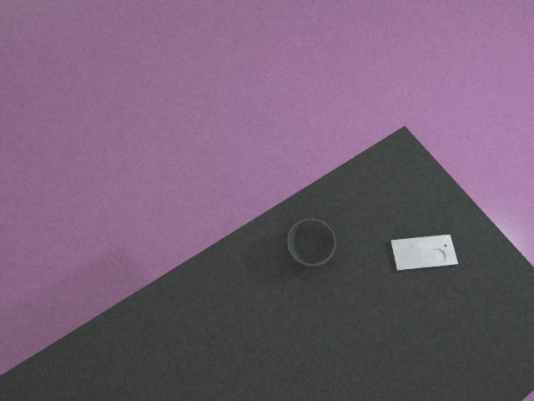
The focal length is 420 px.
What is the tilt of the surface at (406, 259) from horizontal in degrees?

0°

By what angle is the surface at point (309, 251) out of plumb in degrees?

90°

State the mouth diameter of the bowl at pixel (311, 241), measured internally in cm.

10.6 centimeters

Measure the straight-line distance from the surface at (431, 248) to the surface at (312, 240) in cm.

28.8 centimeters

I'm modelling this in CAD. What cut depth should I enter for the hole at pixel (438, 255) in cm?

0.3 centimeters

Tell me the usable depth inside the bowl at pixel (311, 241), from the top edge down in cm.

4.4 centimeters

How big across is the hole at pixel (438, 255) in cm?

3.7 centimeters

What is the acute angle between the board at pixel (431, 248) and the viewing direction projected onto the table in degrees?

84°

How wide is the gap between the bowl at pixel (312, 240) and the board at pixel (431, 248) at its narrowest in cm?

14.6 centimeters

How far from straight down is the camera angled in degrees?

22°

